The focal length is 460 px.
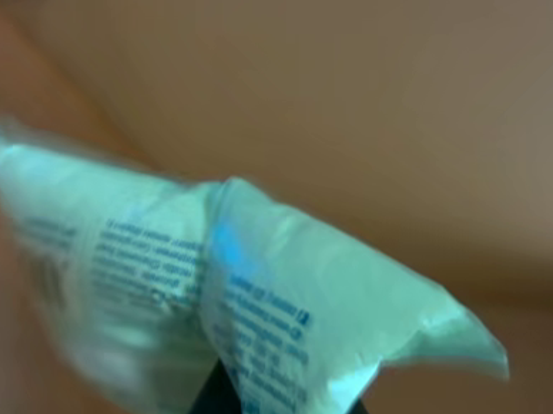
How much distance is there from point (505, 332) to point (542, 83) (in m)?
0.512

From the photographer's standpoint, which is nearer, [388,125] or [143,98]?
[388,125]

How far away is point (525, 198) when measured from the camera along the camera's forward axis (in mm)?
452

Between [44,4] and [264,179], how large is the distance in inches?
10.52

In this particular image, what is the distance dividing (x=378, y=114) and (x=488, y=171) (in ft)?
0.417

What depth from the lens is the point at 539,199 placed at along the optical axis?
1.474 feet

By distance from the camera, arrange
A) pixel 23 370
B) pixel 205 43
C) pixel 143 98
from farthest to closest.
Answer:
pixel 143 98, pixel 23 370, pixel 205 43

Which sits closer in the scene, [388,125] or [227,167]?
[388,125]

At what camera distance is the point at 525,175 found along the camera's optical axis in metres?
0.419

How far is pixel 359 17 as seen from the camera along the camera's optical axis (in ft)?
0.991

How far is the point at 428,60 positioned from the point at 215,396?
0.307 meters

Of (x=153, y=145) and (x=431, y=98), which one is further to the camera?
(x=153, y=145)

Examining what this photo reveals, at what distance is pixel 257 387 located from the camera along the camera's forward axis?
0.219 ft

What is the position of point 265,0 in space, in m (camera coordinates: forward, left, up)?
(0.306, 0.007, 0.139)

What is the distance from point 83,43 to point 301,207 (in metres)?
0.295

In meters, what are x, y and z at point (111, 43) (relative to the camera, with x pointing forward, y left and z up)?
(0.375, 0.134, 0.134)

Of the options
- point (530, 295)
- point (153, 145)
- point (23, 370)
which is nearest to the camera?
point (23, 370)

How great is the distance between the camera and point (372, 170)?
18.11 inches

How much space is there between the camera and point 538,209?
465 mm

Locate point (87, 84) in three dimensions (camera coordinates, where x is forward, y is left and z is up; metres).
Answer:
(0.431, 0.176, 0.115)

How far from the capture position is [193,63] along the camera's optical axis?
376 mm

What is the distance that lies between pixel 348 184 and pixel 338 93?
14.2 centimetres

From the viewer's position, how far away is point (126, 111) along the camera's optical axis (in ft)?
1.500
